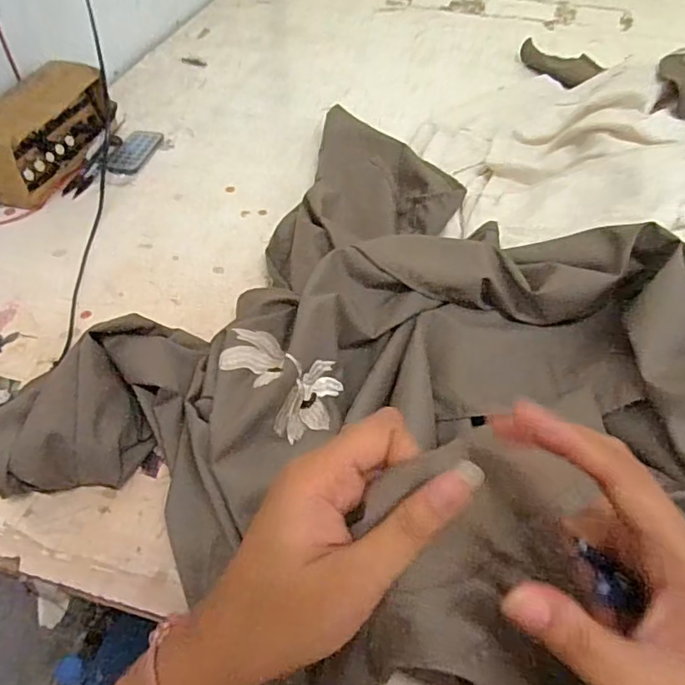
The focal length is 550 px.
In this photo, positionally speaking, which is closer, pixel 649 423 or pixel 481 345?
pixel 649 423

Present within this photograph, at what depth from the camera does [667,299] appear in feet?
1.225

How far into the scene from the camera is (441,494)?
0.211 meters

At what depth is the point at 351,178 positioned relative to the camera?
56.9cm

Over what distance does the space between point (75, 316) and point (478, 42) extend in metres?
0.725

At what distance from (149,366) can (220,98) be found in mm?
478

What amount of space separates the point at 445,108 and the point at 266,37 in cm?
33.6

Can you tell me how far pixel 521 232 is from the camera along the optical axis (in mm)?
483

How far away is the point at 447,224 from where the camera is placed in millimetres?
532

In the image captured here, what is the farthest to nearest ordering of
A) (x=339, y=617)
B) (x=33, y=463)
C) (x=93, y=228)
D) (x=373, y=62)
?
(x=373, y=62)
(x=93, y=228)
(x=33, y=463)
(x=339, y=617)

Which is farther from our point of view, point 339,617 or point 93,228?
point 93,228

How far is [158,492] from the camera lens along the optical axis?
386mm

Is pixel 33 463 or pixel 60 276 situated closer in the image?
pixel 33 463

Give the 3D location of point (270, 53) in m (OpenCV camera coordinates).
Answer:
(-0.109, -0.437, 0.831)

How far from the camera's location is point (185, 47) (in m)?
0.845

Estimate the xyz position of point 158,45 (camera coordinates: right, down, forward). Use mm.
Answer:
(-287, -461, 852)

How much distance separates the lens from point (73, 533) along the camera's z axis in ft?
1.210

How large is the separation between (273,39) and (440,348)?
27.04 inches

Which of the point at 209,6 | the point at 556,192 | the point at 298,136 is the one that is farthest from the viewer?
the point at 209,6

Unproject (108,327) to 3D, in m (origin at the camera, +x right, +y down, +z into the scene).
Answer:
(-0.171, -0.011, 0.402)

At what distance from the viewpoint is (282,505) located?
22.7 centimetres

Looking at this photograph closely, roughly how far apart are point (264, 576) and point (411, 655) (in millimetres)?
68

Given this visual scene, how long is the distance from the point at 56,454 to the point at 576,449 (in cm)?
31.3
